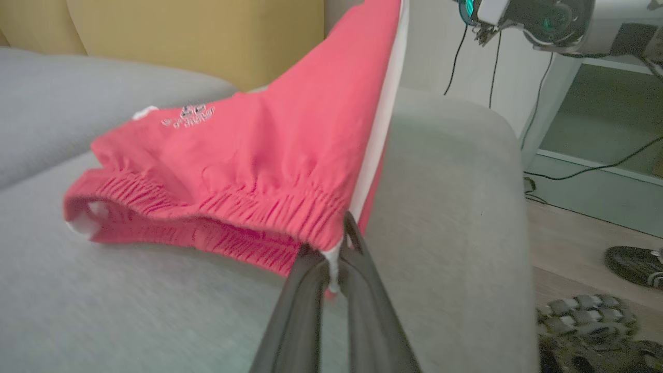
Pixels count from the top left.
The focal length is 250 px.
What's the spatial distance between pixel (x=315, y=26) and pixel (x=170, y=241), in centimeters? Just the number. 79.7
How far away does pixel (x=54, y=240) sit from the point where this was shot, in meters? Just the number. 0.191
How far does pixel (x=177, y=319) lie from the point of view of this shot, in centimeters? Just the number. 14.3
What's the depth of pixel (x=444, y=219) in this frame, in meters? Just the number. 0.220
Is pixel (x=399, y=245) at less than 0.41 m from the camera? yes
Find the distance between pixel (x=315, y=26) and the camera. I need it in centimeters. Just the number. 75.2
